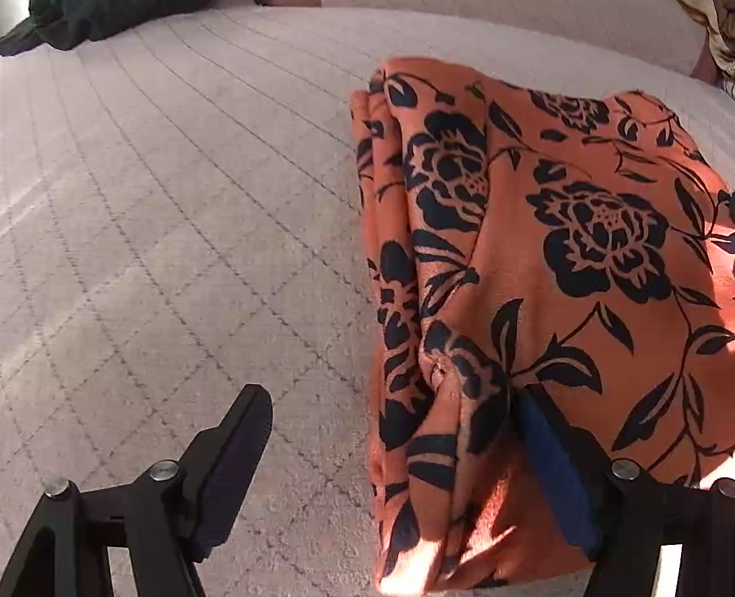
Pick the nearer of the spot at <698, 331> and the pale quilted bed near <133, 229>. The spot at <698, 331>.
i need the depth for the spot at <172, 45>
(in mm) Approximately 292 mm.
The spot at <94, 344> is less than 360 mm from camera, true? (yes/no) Yes.
